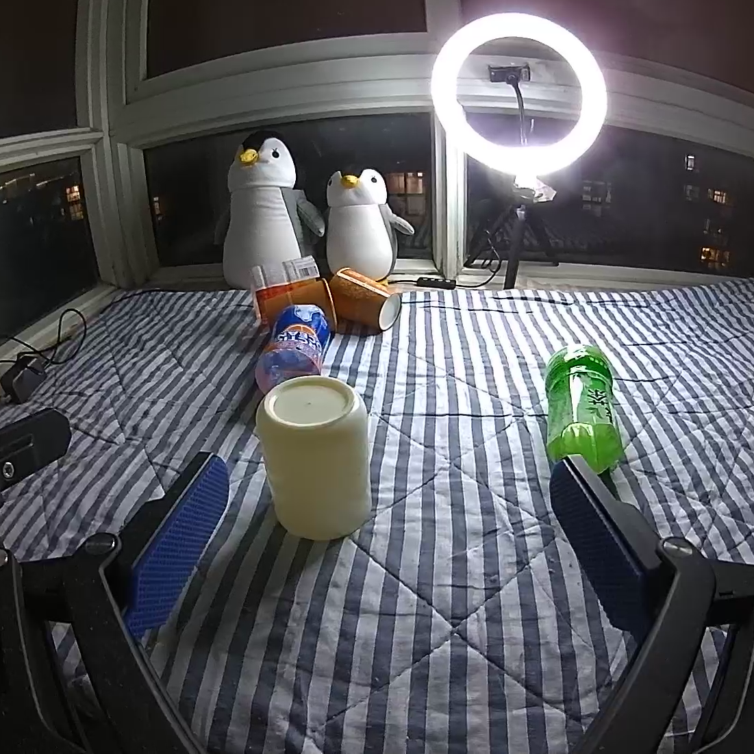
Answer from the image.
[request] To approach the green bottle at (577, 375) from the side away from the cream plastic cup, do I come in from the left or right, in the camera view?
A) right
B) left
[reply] A
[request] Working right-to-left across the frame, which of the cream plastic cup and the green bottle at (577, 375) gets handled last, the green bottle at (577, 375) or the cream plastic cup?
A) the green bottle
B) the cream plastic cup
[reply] B
